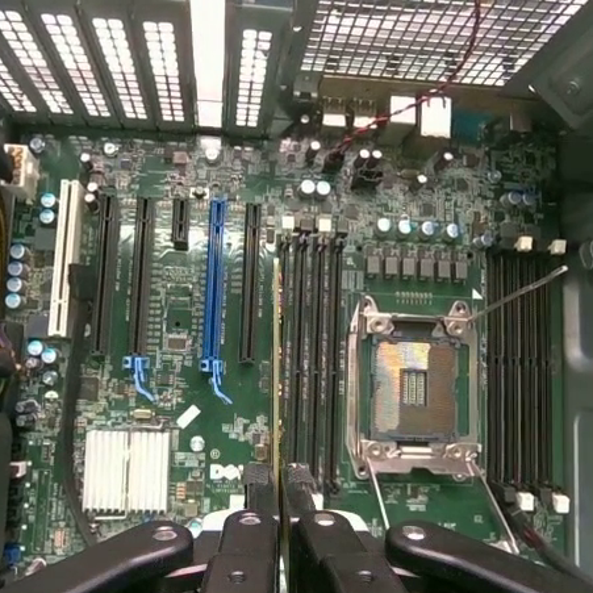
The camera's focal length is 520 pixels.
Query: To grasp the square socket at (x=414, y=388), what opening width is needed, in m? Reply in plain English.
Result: Side to side, the width of the square socket at (x=414, y=388) is about 0.048 m.
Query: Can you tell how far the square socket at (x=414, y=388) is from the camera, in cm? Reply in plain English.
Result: The square socket at (x=414, y=388) sits 29.4 cm from the camera.
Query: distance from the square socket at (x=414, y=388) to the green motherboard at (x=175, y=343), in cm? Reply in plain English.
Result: Measured in 3D, the distance from the square socket at (x=414, y=388) to the green motherboard at (x=175, y=343) is 13.8 cm.
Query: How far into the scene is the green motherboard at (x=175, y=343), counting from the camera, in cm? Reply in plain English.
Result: The camera sees the green motherboard at (x=175, y=343) at a depth of 28.9 cm.
